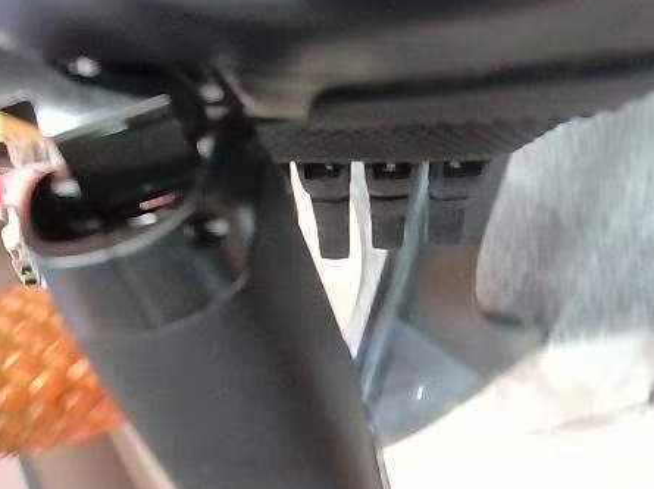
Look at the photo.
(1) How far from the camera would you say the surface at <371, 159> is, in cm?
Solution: 7.6cm
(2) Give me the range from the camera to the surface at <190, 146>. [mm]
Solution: 52mm
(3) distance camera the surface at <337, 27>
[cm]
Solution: 4.6cm
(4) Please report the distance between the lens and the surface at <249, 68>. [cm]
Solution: 5.0cm
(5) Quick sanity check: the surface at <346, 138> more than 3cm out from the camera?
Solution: Yes
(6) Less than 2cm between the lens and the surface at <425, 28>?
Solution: No
